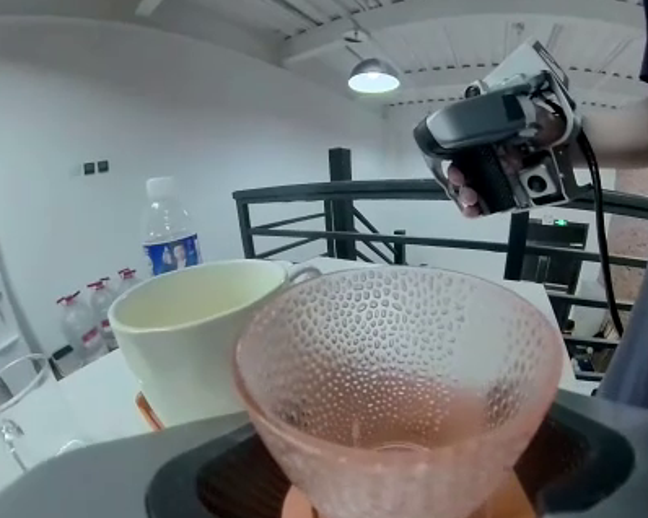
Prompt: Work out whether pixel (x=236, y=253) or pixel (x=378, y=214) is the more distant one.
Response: Farther: pixel (x=378, y=214)

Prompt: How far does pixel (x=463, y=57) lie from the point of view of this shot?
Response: It's roughly 263 cm from the lens.

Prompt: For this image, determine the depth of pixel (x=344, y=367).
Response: Its depth is about 9 cm.

